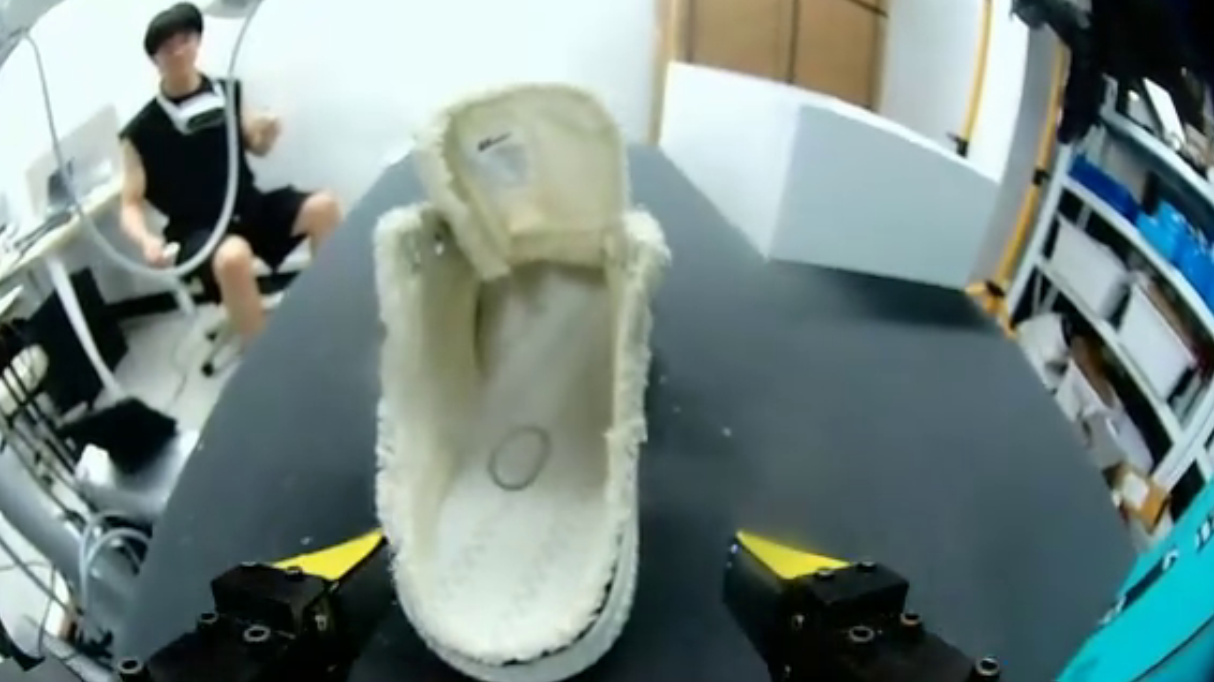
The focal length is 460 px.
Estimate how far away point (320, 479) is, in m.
0.181
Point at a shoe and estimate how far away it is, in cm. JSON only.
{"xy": [511, 455], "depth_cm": 17.8}
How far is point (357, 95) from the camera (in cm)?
119.6
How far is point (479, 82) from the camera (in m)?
1.209
